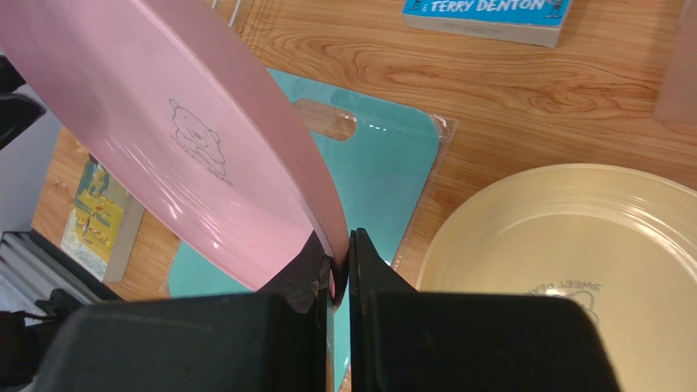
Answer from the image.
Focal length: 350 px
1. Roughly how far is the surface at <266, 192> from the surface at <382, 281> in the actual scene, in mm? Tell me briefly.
About 77 mm apart.
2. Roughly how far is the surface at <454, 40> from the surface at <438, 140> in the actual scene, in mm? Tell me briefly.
About 91 mm apart.
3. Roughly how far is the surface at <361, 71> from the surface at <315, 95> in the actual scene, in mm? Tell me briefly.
About 55 mm apart.
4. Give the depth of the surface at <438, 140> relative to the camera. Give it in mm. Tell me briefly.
That's 306 mm.
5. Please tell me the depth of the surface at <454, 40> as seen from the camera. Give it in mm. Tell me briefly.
310 mm.
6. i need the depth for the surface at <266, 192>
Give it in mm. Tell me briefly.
Its depth is about 149 mm.
